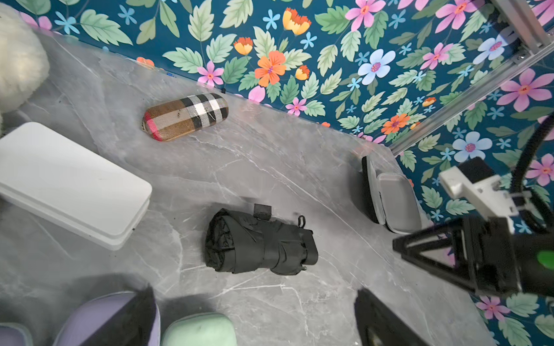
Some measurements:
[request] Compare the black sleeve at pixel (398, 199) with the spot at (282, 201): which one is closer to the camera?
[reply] spot at (282, 201)
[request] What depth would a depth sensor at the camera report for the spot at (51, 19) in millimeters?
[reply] 336
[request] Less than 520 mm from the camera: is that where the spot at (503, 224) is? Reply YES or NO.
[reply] YES
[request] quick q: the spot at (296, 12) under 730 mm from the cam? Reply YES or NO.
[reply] YES
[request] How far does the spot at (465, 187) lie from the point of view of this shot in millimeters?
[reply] 274
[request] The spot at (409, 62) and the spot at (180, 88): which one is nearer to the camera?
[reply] spot at (180, 88)
